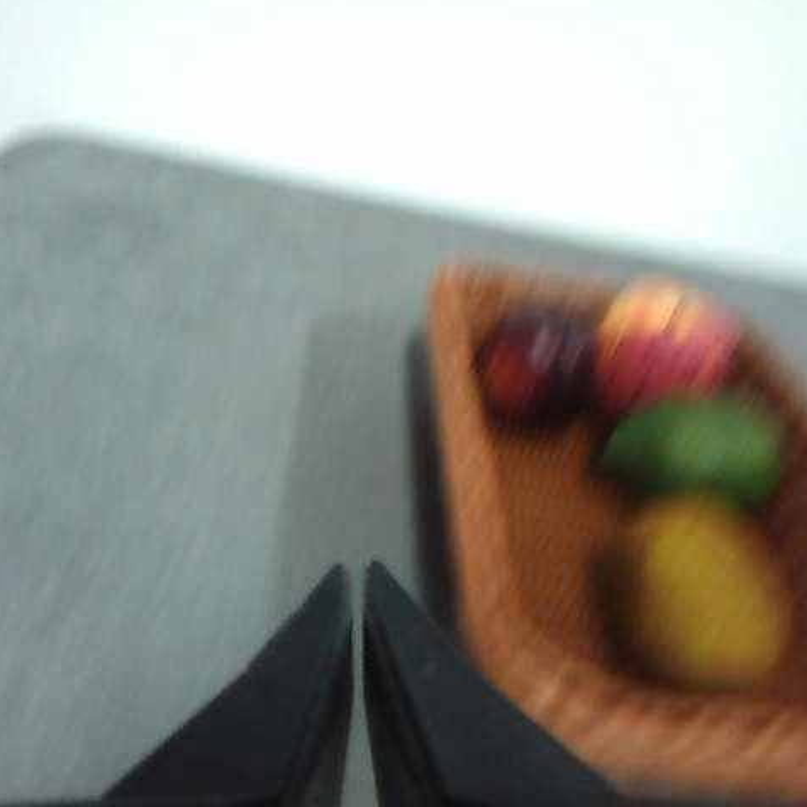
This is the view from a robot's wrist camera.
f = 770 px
The green fruit @ [692, 446] is on the left or the right of the end effector? Use a full sentence.
Relative to my fingers, the green fruit @ [692, 446] is on my right.
What left/right and up/down correction puts the golden fruit dead ahead of the jaws? Use a full sentence.
In the plane normal to the approach direction, the tool must move to align with the golden fruit by 12.1 cm right and 8.7 cm down.
Is the tool tip left of the purple fruit @ [531, 363]? Yes or no?
Yes.
does the gripper need to shift left to line up with the basket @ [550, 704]
Yes or no?
No.
What lateral offset do the fingertips have to make up to be aligned with the red fruit @ [668, 343]? Use a full sentence.
Relative to the jaws, the side-to-side position of the red fruit @ [668, 343] is 15.4 cm right.
From this vantage point, how far off is the purple fruit @ [531, 363]? Use a full sentence.
As far as I can tell, the purple fruit @ [531, 363] is 37.8 cm from the camera.
